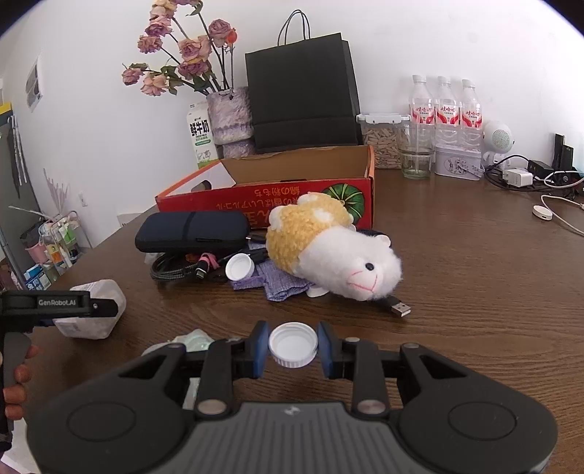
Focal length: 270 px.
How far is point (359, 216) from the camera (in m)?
0.32
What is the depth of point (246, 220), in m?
0.33
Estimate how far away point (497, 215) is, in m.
0.33
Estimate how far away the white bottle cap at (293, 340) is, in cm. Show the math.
Actual span: about 2.1 cm
Opposite edges: (293, 322), (293, 368)
Span in the image = 368 - 322 = 46 px
Depth = focal length * actual span / span in the image = 270 * 2.1 / 46 = 12.3 cm
